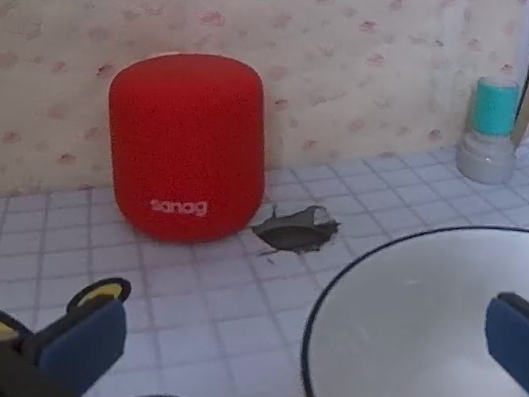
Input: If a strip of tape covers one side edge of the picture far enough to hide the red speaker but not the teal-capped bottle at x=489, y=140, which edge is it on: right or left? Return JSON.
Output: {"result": "left"}
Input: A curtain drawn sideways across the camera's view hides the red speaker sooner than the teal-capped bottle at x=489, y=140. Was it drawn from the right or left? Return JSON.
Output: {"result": "left"}
